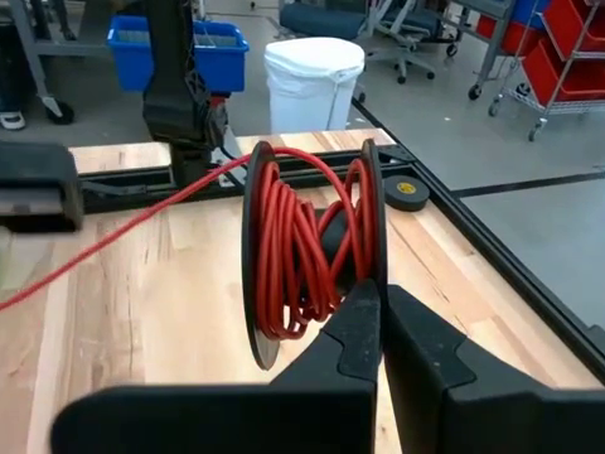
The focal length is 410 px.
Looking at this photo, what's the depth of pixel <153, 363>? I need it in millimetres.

It's about 404 millimetres away.

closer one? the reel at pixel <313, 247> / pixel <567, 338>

The reel at pixel <313, 247> is nearer the lens.

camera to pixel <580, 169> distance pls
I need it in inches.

It's about 96.6 inches away.

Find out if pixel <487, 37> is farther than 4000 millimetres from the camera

No

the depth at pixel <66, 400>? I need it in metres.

Around 0.373 metres.

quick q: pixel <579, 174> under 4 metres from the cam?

Yes

